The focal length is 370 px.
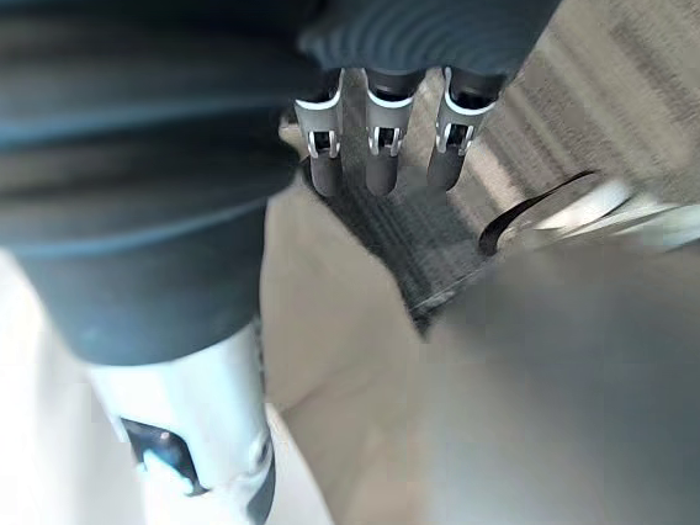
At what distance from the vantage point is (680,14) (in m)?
0.487

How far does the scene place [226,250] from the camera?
0.218 ft

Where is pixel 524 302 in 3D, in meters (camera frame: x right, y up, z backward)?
(0.060, -0.014, -0.127)

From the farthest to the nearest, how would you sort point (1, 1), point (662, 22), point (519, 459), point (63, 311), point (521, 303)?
point (662, 22)
point (521, 303)
point (519, 459)
point (63, 311)
point (1, 1)

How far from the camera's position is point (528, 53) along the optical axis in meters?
0.080

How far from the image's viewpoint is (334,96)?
128 millimetres

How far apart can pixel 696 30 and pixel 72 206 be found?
0.709 meters

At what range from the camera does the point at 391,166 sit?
16.6 cm

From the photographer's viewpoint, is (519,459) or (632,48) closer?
(519,459)

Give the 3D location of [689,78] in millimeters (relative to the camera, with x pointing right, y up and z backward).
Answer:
(440, 239, -478)

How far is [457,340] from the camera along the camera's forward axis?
0.131m

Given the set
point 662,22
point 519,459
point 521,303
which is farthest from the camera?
point 662,22

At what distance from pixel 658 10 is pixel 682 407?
0.658 meters

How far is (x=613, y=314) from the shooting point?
0.106 meters

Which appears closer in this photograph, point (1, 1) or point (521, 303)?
point (1, 1)

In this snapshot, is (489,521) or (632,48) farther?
(632,48)

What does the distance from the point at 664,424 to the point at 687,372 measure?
0.016 m

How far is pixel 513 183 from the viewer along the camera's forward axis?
1.929 feet

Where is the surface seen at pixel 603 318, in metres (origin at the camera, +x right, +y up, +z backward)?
(0.074, -0.016, -0.107)

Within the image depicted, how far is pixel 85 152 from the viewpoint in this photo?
2.01 inches

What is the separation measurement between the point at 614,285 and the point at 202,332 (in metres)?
0.118

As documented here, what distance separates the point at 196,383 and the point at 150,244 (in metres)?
0.031
